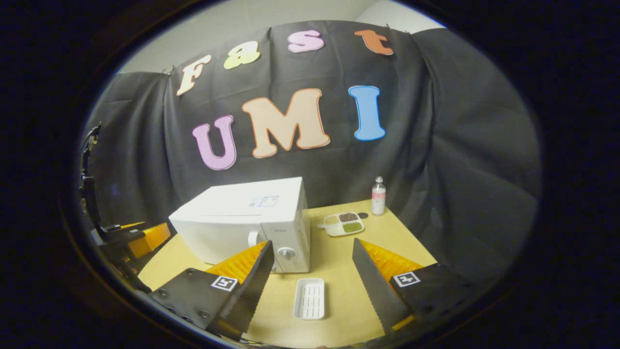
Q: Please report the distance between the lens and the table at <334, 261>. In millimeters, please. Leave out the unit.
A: 420
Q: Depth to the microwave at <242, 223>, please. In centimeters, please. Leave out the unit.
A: 32.1
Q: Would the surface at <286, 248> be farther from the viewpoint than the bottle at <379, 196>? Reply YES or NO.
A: NO.
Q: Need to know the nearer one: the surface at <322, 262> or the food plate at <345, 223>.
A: surface at <322, 262>
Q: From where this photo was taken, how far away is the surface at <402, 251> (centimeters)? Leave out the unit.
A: 38.1
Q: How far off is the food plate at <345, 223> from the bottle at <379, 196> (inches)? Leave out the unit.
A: 7.6
